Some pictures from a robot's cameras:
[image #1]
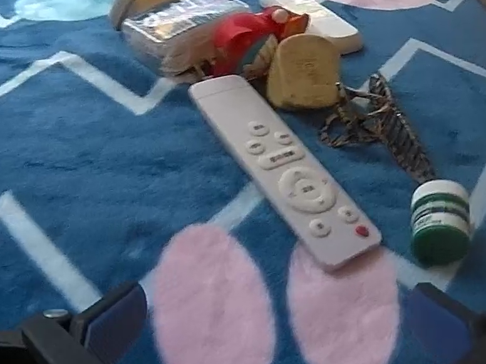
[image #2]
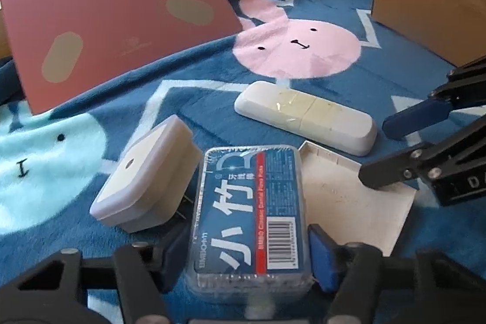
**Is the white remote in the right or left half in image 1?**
right

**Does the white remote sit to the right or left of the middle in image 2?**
right

